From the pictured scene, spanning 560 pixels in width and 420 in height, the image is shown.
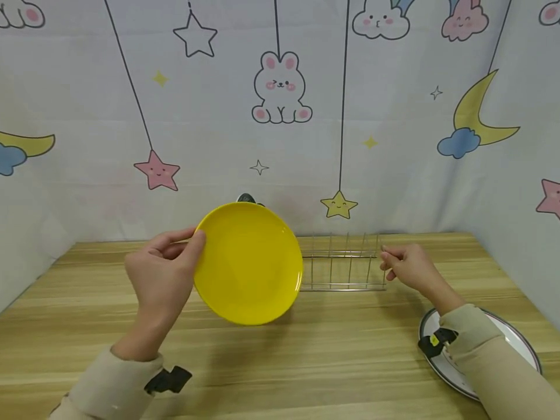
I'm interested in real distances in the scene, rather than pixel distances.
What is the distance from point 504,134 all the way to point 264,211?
54.6 centimetres

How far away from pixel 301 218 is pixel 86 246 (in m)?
0.517

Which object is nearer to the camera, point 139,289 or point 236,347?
point 139,289

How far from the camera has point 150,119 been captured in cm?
60.0

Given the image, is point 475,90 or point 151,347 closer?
point 151,347

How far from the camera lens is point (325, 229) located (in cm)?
73.6

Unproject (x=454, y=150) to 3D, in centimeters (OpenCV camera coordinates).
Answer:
(38.5, -14.5, 58.6)

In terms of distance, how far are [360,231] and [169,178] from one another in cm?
47.0

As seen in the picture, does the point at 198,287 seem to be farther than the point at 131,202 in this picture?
No

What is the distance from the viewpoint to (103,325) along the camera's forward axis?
0.545 meters

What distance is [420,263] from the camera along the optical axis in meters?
0.440

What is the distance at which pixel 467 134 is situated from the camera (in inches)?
22.47

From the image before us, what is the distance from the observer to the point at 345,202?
675mm

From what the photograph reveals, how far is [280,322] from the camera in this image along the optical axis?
51.5cm

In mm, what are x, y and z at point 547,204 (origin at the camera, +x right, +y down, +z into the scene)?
(482, -11, 458)

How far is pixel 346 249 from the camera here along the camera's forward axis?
0.628 meters

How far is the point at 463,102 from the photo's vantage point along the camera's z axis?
1.752 ft

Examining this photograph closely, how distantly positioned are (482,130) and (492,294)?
0.383 meters

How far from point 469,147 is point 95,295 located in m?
0.845

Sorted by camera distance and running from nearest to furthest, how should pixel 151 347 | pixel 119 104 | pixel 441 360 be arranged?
pixel 151 347 < pixel 441 360 < pixel 119 104

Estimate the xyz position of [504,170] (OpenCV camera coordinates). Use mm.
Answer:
(494, -97, 573)

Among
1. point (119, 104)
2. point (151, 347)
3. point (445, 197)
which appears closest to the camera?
point (151, 347)

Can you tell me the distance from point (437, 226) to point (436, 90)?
14.89 inches
